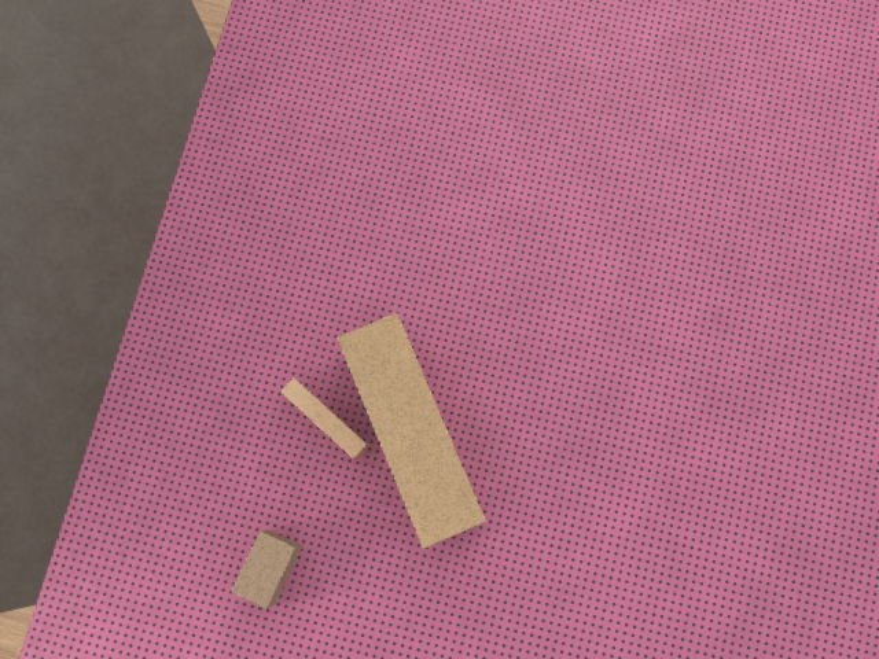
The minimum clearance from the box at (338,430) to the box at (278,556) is 11.1 cm.
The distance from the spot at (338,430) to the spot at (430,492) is 13.5 cm.
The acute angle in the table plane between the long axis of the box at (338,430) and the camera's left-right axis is 42 degrees.
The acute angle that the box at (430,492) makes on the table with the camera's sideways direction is 67 degrees.
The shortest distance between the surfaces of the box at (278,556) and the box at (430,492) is 12.5 cm.
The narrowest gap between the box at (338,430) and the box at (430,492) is 1.4 cm.
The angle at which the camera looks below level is 79 degrees.
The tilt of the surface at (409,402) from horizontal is 0 degrees.
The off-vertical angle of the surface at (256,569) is 90 degrees.
